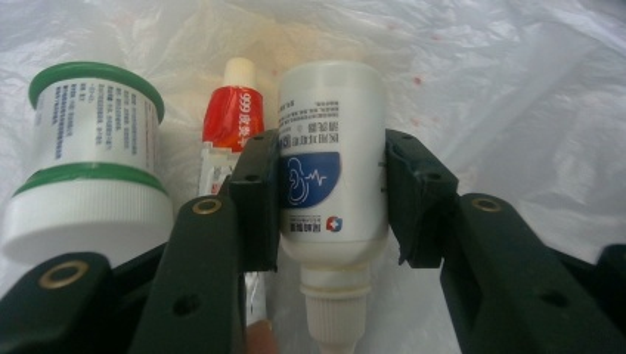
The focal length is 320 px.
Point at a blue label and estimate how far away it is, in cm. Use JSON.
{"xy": [313, 179], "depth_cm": 8.5}
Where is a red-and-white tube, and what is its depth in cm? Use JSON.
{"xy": [238, 120], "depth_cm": 12.1}
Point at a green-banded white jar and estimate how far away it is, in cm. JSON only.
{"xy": [90, 148], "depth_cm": 8.8}
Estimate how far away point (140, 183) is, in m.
0.09
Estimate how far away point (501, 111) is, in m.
0.16
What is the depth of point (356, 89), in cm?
8.5
